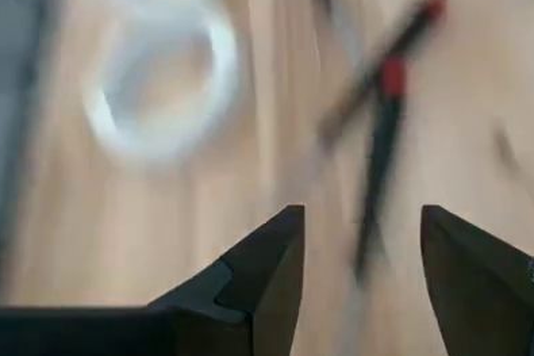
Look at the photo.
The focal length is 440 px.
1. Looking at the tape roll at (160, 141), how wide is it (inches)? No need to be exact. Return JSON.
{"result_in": 4}
